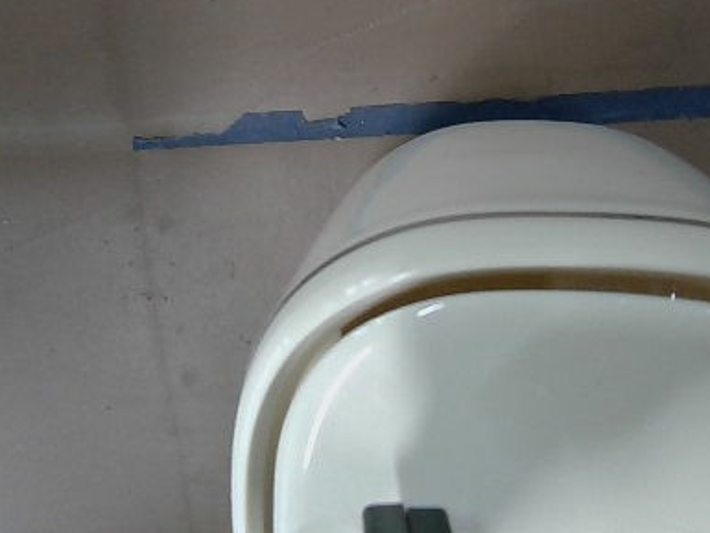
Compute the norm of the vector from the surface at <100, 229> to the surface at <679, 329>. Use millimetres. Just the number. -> 216
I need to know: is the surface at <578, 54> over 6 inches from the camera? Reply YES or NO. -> YES
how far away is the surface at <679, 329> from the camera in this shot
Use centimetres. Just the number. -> 14.4
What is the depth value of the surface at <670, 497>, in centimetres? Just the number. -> 15.5
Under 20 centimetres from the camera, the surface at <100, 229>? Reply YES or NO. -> NO
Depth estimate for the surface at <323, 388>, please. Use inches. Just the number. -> 6.1
